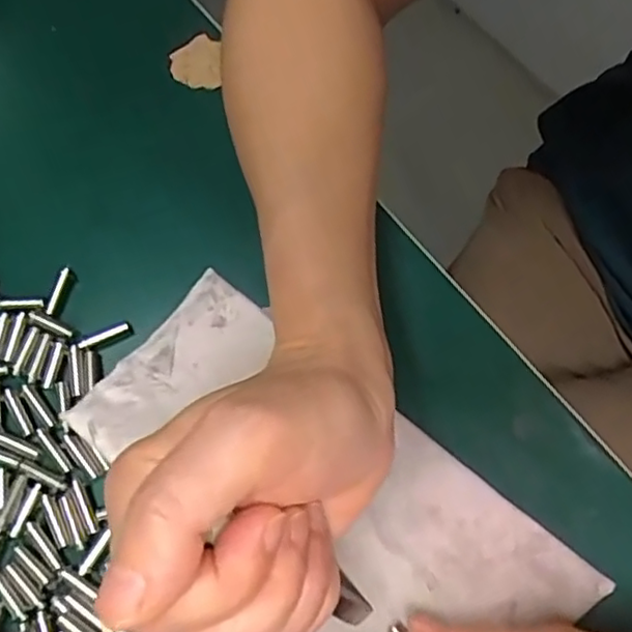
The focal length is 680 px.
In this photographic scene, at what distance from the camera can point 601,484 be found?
254 millimetres

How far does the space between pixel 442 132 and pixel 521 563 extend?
37.0 cm

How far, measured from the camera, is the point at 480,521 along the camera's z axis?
250 mm

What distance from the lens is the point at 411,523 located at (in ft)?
0.823

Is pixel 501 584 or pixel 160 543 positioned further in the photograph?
pixel 501 584

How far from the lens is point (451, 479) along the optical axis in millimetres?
254

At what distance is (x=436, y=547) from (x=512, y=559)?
0.089 feet

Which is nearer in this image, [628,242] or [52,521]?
[52,521]

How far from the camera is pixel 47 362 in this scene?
26.9 cm

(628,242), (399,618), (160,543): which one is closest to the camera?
(160,543)

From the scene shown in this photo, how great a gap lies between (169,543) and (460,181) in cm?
48.2

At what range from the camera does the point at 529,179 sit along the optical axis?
0.463 m

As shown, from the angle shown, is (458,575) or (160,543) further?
(458,575)

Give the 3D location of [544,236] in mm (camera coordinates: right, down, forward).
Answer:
(156, -54, 462)

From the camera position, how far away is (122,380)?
263 mm

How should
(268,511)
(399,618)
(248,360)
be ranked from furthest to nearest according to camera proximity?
(248,360)
(399,618)
(268,511)

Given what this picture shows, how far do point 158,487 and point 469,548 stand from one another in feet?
0.467

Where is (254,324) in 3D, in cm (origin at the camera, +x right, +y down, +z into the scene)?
(-2.5, 0.4, 27.1)

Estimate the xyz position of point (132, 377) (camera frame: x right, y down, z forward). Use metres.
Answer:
(-0.072, 0.024, 0.264)

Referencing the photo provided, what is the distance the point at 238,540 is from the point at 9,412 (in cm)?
14.9

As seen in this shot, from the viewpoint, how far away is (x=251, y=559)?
160 millimetres

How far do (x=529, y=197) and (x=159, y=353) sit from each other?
0.965ft

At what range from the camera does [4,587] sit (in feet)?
0.810
